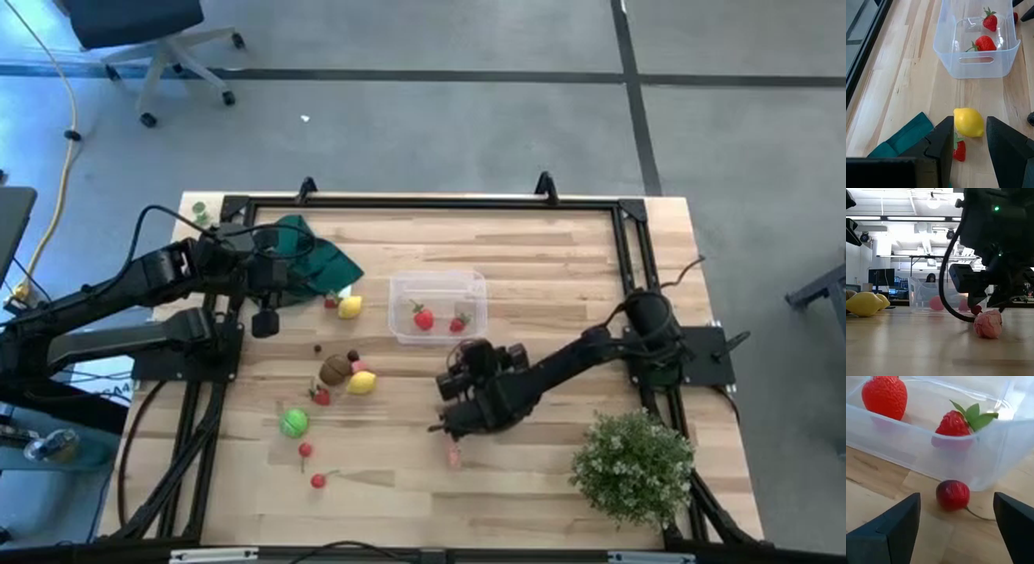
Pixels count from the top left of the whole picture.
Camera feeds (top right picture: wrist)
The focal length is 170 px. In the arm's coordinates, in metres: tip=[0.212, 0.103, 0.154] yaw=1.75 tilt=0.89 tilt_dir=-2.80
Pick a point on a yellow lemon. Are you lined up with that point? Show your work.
Yellow lemon: pixel (969, 121)
Where the gripper would land if it went straight down: (987, 164)
Offset right in the image ≈ -0.021 m
Offset up in the image ≈ 0.058 m
Image right, in the arm's axes = (cos(yaw), sin(yaw)) = (cos(1.75), sin(1.75)) = (-0.178, 0.984)
Image up, in the arm's axes = (-sin(yaw), cos(yaw)) = (-0.984, -0.178)
Move = offset right · image right + offset up · image up = -0.021 · (-0.178, 0.984) + 0.058 · (-0.984, -0.178) = (-0.053, -0.031) m
Target = tip + move = (0.212, 0.103) + (-0.053, -0.031) = (0.159, 0.072) m
Length of the move = √((-0.053)² + (-0.031)²) = 0.061 m
Lined up (within 0.02 m)? 0.061 ≥ 0.02, so no
